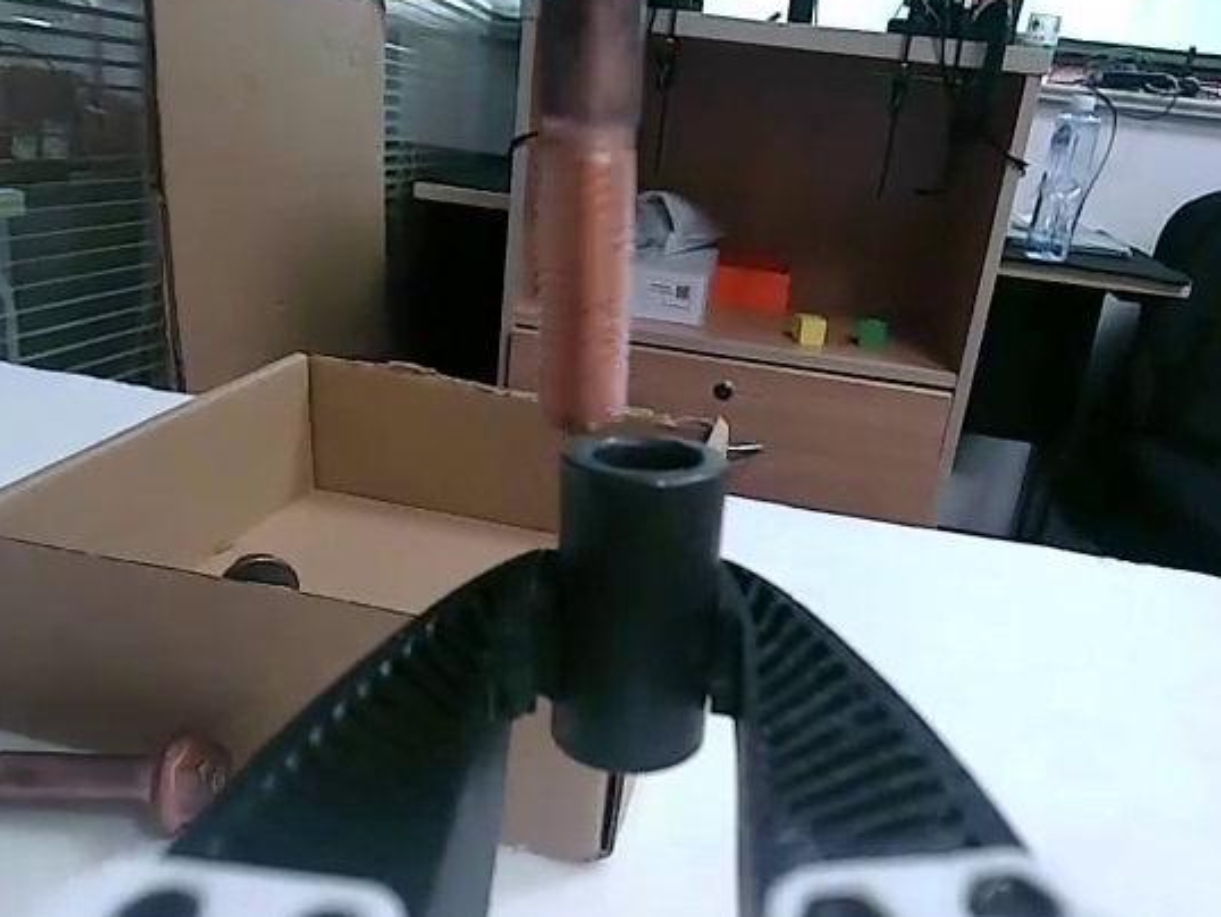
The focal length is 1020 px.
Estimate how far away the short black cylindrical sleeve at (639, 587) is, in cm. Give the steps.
Physical size ~ 4.2 cm
Opposite edges: (626, 773), (651, 426)
Size in the image = sqrt((651 - 626)**2 + (773 - 426)**2) = 348 px
Distance = focal length * physical size / size in the image = 1020 * 4.2 / 348 = 12.3 cm
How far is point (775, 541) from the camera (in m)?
0.387
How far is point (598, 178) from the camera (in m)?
0.101
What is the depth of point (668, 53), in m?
1.184
